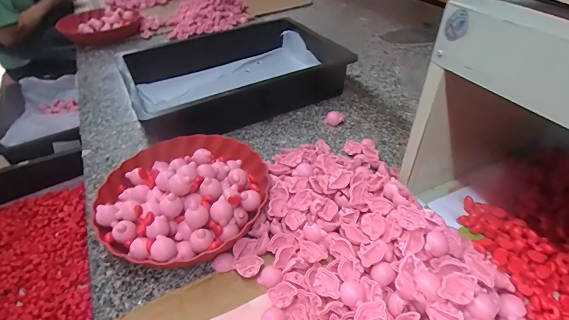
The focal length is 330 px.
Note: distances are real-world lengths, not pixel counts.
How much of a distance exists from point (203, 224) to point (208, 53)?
534 mm

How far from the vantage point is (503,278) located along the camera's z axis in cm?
35.0

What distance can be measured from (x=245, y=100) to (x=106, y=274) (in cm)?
35.5

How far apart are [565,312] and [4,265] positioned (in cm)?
94.0

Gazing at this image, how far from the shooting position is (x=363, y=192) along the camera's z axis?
0.45 meters

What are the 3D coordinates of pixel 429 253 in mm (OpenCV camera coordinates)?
(159, 103, 363)

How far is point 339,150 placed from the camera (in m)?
0.60

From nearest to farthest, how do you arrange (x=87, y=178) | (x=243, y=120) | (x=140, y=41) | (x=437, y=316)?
1. (x=437, y=316)
2. (x=87, y=178)
3. (x=243, y=120)
4. (x=140, y=41)

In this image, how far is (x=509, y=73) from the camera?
0.928 feet

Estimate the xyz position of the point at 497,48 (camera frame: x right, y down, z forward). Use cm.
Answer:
(18.6, -9.7, 28.8)

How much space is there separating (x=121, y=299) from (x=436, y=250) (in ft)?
1.22

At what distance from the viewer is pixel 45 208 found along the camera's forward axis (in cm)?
78.5

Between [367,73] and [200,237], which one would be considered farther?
[367,73]

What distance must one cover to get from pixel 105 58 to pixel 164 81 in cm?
26.6

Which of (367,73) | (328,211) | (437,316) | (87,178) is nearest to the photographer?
(437,316)

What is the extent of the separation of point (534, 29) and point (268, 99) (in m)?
0.43

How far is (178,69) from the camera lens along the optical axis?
784 mm

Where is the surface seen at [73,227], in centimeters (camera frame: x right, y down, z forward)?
(-48.1, 15.3, 75.1)

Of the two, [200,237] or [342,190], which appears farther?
[342,190]

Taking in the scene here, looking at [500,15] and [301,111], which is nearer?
[500,15]

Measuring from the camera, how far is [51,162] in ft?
2.72

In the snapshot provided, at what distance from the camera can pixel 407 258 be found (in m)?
0.36

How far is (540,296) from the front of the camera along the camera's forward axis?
0.35 m
